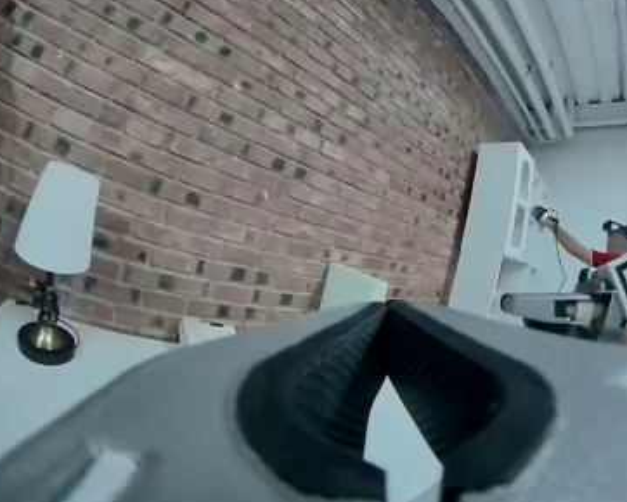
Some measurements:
### At what distance from the camera does the spot at pixel (x=210, y=236) appear?
30 inches

### Work out how far the spot at pixel (x=617, y=118) is from the camera's viewpoint.
45 inches

### The spot at pixel (x=478, y=160) — depth?
50 inches

